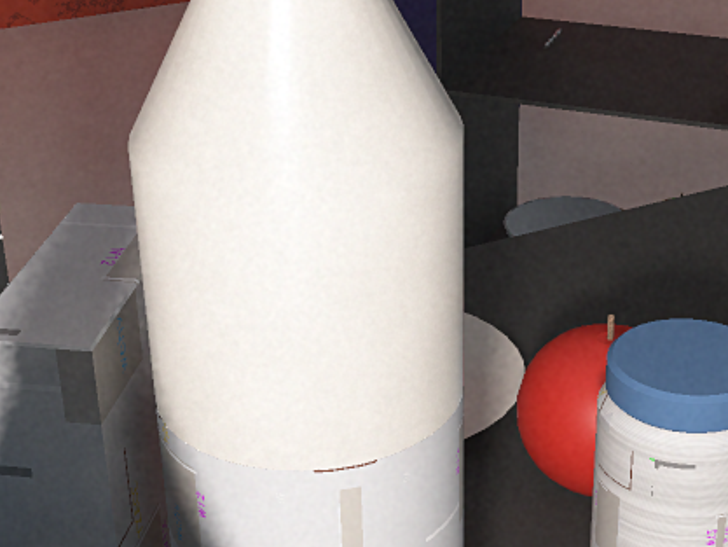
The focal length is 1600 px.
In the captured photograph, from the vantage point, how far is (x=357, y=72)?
15.24 inches

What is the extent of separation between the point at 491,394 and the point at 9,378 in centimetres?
32.4

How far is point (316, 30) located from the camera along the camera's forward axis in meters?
0.384

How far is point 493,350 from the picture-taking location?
754mm

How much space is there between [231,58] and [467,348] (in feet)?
1.291

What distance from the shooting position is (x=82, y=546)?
46.0cm

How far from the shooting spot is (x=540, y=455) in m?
0.650

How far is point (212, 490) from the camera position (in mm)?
431

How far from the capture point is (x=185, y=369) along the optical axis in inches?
16.45

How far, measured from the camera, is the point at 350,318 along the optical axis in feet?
1.310

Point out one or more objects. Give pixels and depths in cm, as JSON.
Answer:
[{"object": "jar", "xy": [681, 477], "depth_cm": 54.8}, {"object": "box", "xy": [86, 474], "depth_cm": 44.8}]

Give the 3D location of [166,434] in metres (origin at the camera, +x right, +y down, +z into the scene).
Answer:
(-0.055, 0.044, 0.441)

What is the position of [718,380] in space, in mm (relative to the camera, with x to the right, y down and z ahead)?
(121, 36, 546)
